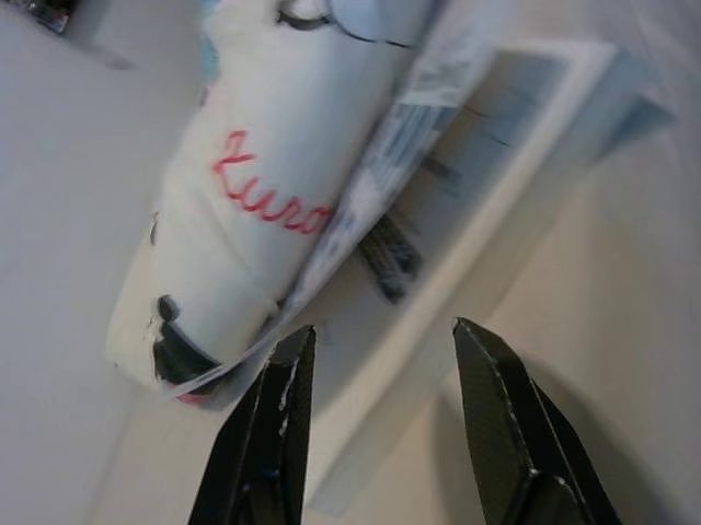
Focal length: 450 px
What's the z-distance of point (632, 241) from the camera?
Looks like 12.0 centimeters.
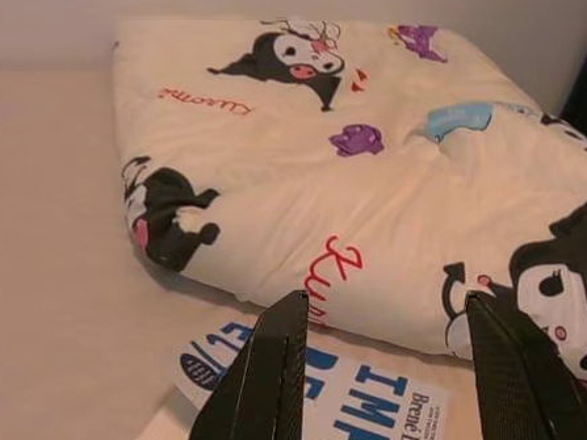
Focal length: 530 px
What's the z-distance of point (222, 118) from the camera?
Looks like 69.0 centimeters.
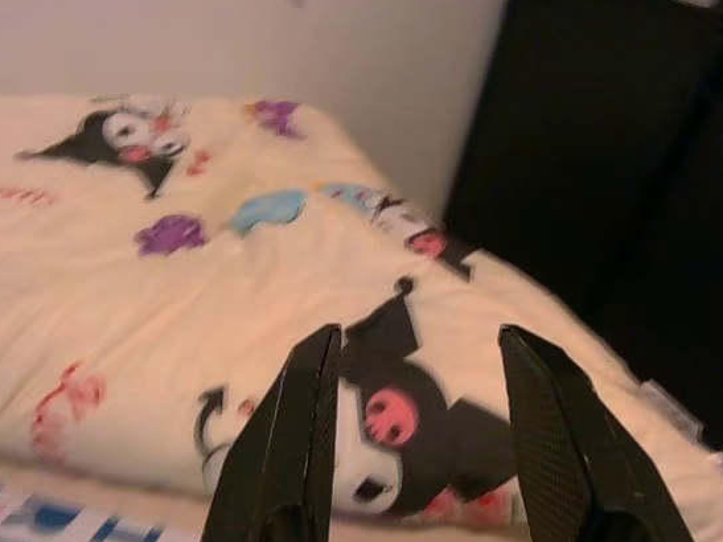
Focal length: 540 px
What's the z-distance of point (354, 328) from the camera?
Looks like 43.8 centimeters.
